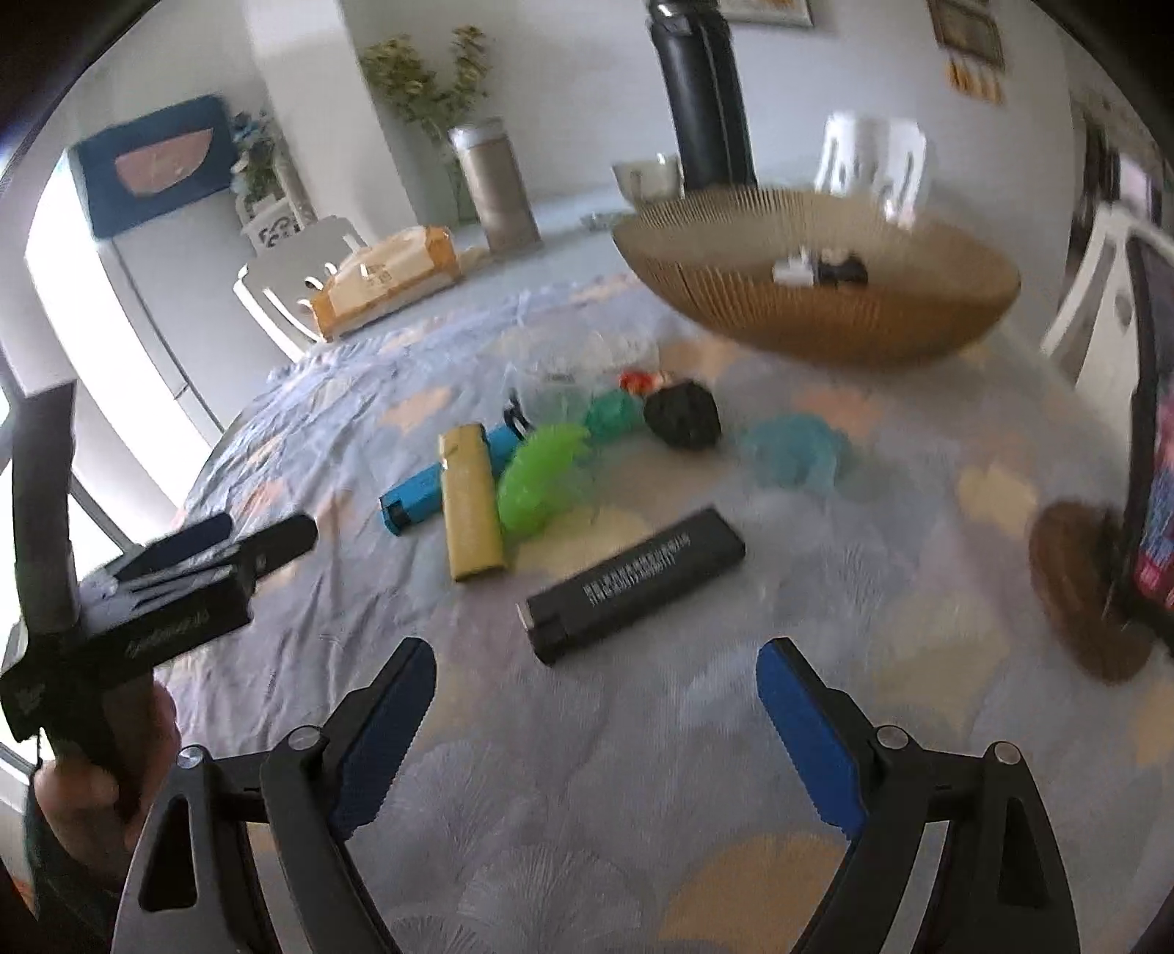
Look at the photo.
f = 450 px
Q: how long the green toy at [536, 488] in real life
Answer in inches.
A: 1.9 in
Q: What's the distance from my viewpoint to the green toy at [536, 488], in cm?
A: 17.5 cm
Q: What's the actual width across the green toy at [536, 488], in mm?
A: 28 mm
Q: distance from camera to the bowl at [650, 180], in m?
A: 0.502 m
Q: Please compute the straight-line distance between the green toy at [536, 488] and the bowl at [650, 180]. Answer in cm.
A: 58.0 cm
